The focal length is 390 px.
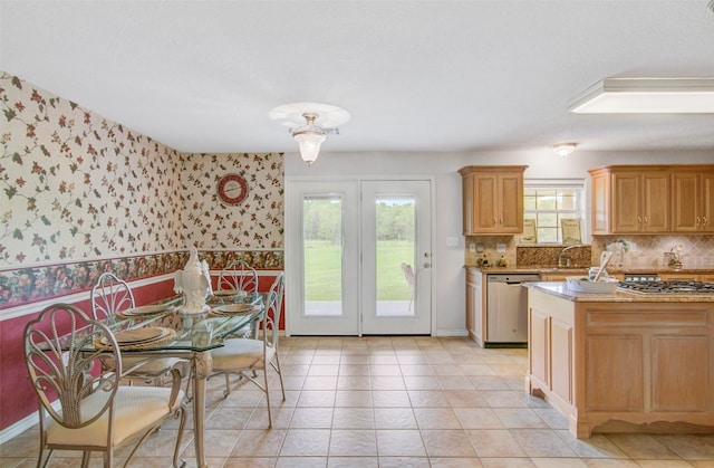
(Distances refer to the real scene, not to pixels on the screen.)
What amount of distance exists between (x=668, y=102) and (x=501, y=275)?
2138mm

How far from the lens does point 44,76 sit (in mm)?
2477

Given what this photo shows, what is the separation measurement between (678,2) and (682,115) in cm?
214

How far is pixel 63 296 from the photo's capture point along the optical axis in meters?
2.84

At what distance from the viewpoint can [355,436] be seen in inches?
98.0

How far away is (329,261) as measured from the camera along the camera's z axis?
482 centimetres

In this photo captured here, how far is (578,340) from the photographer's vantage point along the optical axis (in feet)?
8.02

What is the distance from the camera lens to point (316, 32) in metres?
1.96

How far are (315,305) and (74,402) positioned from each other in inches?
129

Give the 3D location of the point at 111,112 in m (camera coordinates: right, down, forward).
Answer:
(-2.01, -1.00, 3.21)

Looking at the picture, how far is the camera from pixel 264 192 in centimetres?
482

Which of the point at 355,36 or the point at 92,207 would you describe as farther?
the point at 92,207

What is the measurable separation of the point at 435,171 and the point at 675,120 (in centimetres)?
230

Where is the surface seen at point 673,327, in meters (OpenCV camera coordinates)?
(1.99, 0.59, 2.46)

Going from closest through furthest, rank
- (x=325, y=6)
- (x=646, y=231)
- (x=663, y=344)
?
(x=325, y=6) < (x=663, y=344) < (x=646, y=231)

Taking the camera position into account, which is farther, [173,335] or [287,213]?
[287,213]

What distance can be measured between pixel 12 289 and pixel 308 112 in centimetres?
230

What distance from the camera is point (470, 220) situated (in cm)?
458

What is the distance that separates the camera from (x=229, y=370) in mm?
2602

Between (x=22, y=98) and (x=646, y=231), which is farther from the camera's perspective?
(x=646, y=231)

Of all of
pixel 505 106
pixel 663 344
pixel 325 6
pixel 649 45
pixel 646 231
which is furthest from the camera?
pixel 646 231

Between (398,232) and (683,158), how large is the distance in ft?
11.8

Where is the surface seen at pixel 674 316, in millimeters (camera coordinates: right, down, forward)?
(1989, 517, 2455)
